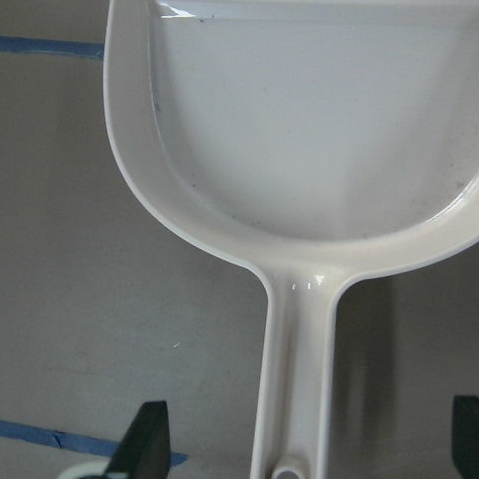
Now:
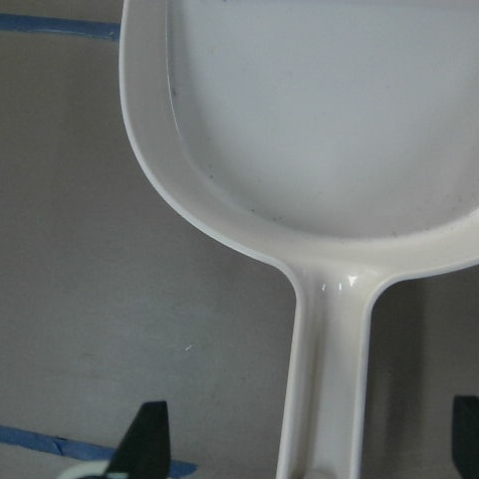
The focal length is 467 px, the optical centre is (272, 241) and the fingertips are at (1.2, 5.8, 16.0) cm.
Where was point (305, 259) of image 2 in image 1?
[277, 261]
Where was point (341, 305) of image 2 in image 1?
[310, 303]
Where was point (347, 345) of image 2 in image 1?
[315, 340]
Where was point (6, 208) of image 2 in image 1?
[4, 217]
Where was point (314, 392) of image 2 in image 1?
[289, 383]
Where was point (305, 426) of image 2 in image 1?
[280, 415]
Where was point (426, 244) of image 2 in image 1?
[393, 247]
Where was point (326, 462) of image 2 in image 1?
[299, 448]
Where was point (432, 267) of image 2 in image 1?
[394, 269]
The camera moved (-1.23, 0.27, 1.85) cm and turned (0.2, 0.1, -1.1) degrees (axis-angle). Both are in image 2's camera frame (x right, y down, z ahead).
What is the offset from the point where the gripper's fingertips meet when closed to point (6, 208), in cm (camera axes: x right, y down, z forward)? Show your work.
Same point in image 1: (4, 217)
Lens distortion: small
With the camera's turn undone = (4, 217) rotated by (-0.2, -0.1, 1.1) degrees = (3, 213)
Shift in y = 213 - 208 = 5 px, too small to triangulate
Depth ≈ 27.2 cm
Right of the camera = (x - centre x) · depth / focal length = (6 - 272) · 27.2 / 467 = -15.5 cm
Down from the camera = (y - centre y) · depth / focal length = (208 - 241) · 27.2 / 467 = -1.9 cm
Offset = (right, down, depth) - fingertips = (-15.5, -1.9, 27.2) - (1.2, 5.8, 16.0) = (-16.7, -7.7, 11.2) cm
Would closing now pinch that exact spot? no
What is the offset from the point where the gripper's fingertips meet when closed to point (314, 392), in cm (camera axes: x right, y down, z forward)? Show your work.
Same point in image 1: (289, 383)
Lens distortion: small
With the camera's turn undone = (289, 383) rotated by (-0.2, -0.1, 1.1) degrees = (285, 385)
Shift in x = 285 - 314 = -29 px
Pixels from centre = 285 - 272 = 13 px
Depth = (focal length · move right - pixels from centre · move ahead) / shift = (467 · (-1.23) - 13 · 1.85) / (-29) = (-574.41 - 24.05) / (-29) = -598.46 / (-29) = 20.6 cm
Right of the camera = (x - centre x) · depth / focal length = (314 - 272) · 20.6 / 467 = 1.9 cm
Down from the camera = (y - centre y) · depth / focal length = (392 - 241) · 20.6 / 467 = 6.7 cm
Offset = (right, down, depth) - fingertips = (1.9, 6.7, 20.6) - (1.2, 5.8, 16.0) = (0.7, 0.9, 4.6) cm
Would closing now pinch that exact spot? no
